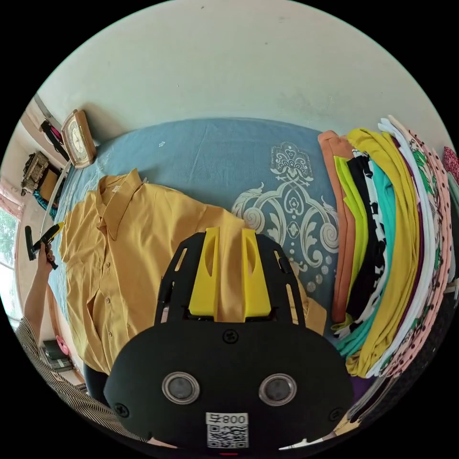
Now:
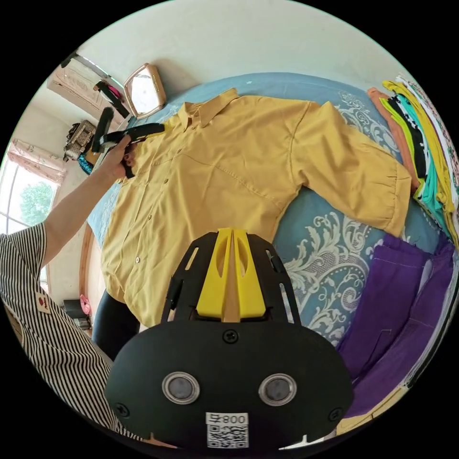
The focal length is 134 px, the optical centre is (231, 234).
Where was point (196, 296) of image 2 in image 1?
on the gripper
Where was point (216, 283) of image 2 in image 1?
moved
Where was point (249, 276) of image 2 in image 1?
moved
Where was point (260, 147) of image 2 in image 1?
[152, 288]
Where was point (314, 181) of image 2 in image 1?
hidden
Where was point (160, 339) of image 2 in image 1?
on the gripper
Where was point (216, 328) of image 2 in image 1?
on the gripper
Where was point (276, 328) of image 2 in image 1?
on the gripper
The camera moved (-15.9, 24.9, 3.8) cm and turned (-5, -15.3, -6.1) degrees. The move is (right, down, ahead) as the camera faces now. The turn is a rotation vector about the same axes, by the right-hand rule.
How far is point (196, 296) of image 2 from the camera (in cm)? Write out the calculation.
In image 1: it moves with the camera, so can't triangulate
Depth by eye ≈ 6.5 cm
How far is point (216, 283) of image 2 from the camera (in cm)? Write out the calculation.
In image 1: it moved, so can't triangulate
Depth by eye ≈ 7.2 cm
